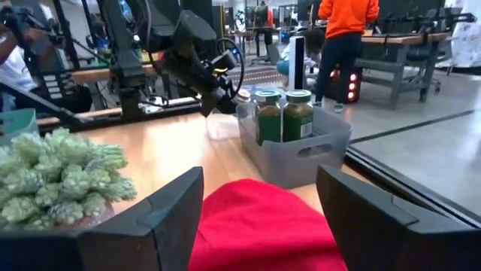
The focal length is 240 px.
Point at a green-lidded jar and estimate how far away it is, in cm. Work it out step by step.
Pixel: (297, 108)
Edges: (283, 115), (312, 116)
Size in pixels = √((312 - 283)² + (116 - 115)²) = 29 px
Actual size ≈ 5.4 cm
Depth = focal length × actual size / size in pixels = 240 × 5.4 / 29 = 44.7 cm
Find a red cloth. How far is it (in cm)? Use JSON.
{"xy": [264, 233], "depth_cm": 22.5}
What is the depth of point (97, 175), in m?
0.24
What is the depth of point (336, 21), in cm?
265.2
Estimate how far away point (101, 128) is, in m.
0.67
